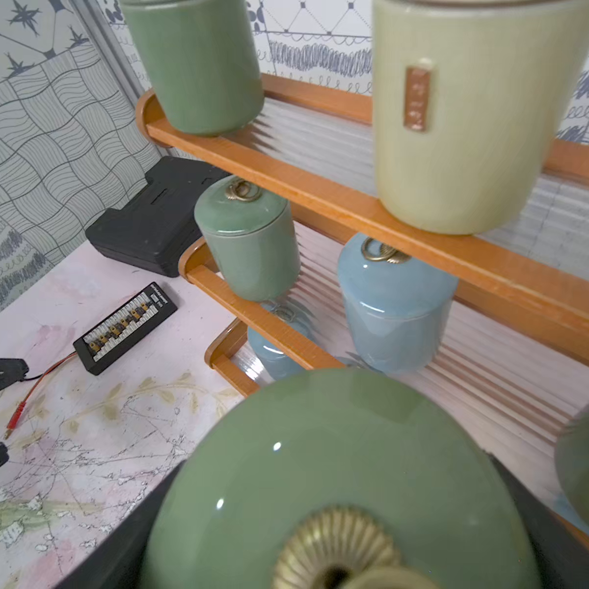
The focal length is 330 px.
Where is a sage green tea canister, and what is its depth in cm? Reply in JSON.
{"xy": [340, 460], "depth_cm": 6.2}
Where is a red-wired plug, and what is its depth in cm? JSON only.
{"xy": [19, 408], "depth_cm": 45.8}
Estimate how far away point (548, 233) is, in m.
0.154
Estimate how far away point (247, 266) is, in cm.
28.4
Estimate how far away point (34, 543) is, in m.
0.369
